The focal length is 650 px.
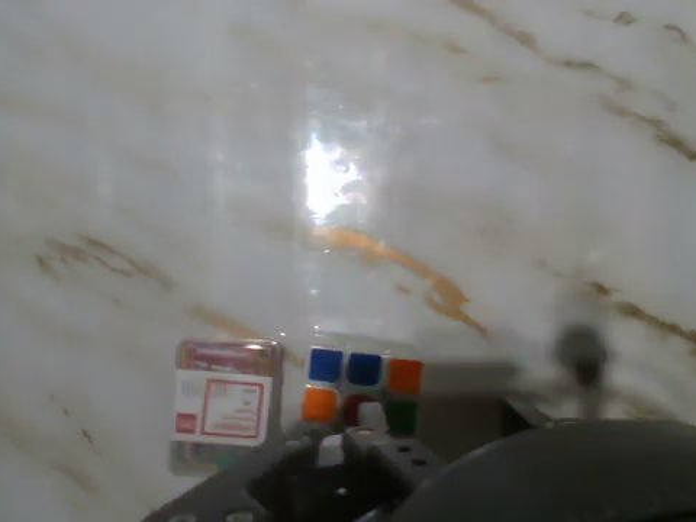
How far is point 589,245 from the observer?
0.255 metres

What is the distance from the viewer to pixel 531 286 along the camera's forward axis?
254 mm

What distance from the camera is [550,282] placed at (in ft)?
0.834

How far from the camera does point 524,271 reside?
254 millimetres

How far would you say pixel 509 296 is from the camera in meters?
0.254
